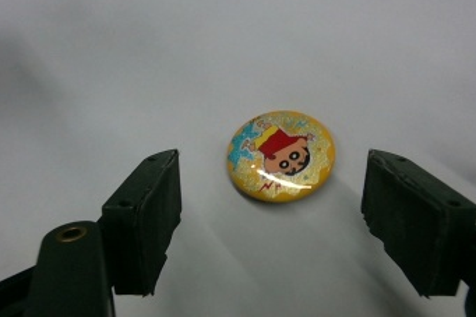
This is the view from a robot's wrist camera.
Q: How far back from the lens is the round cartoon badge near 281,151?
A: About 122mm.
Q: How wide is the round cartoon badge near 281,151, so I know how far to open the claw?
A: About 43mm.
